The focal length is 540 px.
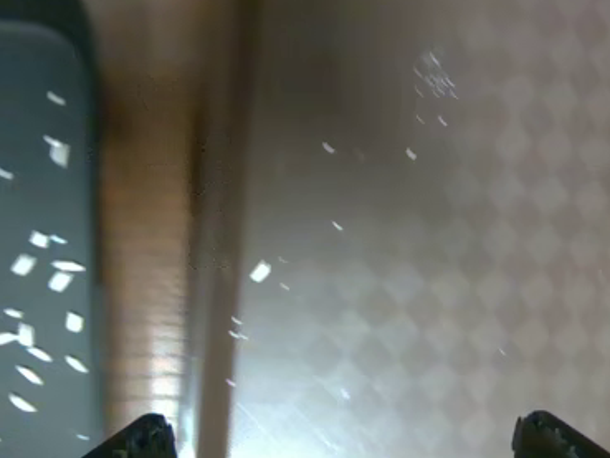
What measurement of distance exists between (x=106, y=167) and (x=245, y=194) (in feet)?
0.139

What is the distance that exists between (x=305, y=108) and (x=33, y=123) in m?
0.081

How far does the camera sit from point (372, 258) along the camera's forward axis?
7.23 inches

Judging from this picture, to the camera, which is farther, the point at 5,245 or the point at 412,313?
the point at 412,313

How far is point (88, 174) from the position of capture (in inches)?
6.58

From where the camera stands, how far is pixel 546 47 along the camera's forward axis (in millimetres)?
190

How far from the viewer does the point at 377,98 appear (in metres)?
0.181

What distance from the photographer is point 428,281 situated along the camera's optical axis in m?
0.188

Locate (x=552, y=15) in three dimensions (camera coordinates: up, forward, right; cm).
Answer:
(7.7, 18.9, 8.9)

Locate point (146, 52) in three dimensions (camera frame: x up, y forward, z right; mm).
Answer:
(54, 169, -48)

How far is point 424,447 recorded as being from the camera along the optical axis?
191mm

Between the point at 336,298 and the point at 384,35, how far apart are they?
8.9 centimetres

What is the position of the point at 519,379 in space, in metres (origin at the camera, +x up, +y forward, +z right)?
(-0.057, 0.196, 0.081)

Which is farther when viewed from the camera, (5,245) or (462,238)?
(462,238)

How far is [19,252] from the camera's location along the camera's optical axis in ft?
0.542

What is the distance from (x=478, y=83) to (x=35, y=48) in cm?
14.1

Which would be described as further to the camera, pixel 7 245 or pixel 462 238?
pixel 462 238

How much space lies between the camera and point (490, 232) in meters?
0.190

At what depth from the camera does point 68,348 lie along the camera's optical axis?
0.555 ft

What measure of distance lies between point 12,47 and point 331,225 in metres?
0.108

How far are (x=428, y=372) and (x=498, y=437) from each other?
0.131 feet
